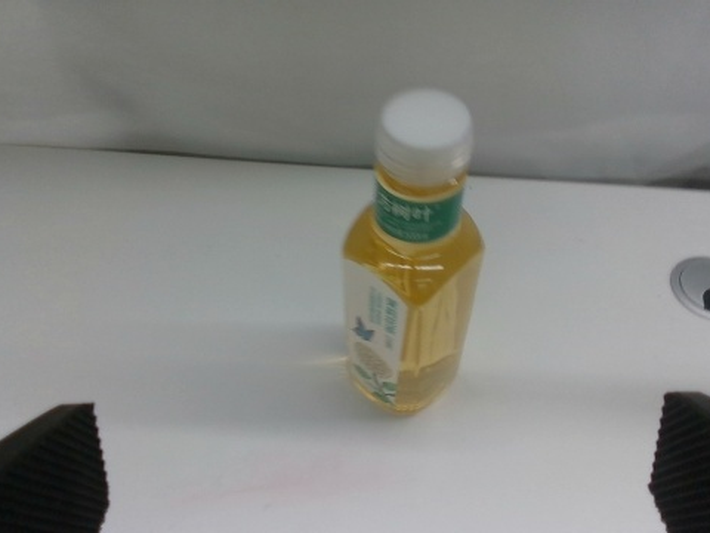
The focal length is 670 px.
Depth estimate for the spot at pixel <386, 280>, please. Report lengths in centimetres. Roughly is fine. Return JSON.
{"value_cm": 31}
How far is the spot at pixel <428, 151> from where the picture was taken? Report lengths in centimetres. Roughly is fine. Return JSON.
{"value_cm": 26}
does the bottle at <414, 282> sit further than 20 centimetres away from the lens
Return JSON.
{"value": true}
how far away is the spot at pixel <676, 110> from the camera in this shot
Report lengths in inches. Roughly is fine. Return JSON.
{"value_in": 20}
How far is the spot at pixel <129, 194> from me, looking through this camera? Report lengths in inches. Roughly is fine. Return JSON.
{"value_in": 21}
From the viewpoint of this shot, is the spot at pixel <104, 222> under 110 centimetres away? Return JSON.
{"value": true}
